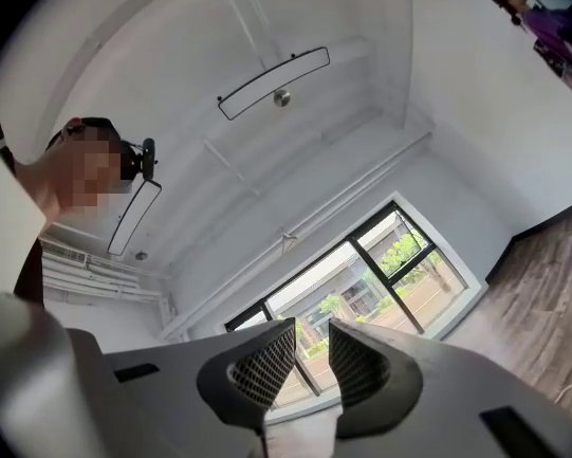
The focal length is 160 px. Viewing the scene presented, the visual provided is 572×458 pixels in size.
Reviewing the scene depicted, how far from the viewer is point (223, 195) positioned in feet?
7.73

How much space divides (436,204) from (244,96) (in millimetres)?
2398

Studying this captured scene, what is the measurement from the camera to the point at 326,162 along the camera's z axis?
2218 millimetres

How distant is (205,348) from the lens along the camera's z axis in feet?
0.20

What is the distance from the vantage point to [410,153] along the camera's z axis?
1730 mm

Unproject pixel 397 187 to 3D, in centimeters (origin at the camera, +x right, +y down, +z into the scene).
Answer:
(143.9, -57.1, 178.4)

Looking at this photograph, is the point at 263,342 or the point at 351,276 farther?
the point at 351,276

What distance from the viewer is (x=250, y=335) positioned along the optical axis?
0.250ft

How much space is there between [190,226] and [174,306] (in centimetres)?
151.1

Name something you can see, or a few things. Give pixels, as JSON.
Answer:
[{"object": "window", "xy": [357, 270]}]

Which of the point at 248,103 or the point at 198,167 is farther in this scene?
the point at 198,167

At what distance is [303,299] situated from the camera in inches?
83.40

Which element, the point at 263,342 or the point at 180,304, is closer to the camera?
the point at 263,342

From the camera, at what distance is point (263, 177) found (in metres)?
2.46

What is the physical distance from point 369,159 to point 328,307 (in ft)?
6.98

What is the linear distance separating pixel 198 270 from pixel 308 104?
2986 millimetres

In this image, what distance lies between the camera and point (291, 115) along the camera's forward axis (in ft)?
6.36

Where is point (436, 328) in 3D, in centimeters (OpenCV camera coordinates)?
(175.6, 117.2, 119.1)
